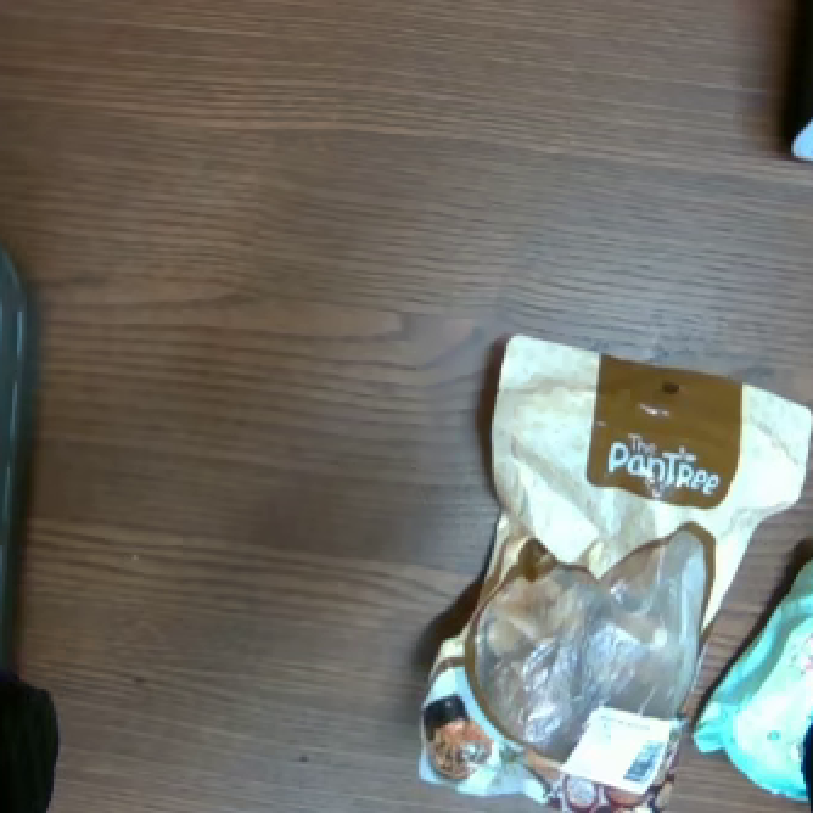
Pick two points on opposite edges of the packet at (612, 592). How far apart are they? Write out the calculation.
True size ≈ 21.2 cm
Edge pixels: (562, 810), (665, 369)
Size in pixels = √((665 − 562)² + (810 − 369)²) = 453 px
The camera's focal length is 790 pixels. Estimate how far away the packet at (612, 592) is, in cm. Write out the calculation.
Depth = focal length × true size / size in pixels = 790 × 21.2 / 453 = 37.0 cm
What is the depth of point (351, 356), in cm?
39.3
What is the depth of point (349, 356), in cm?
39.3
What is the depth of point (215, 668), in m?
0.396
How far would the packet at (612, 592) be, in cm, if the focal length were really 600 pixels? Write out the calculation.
Depth = focal length × true size / size in pixels = 600 × 21.2 / 453 = 28.1 cm
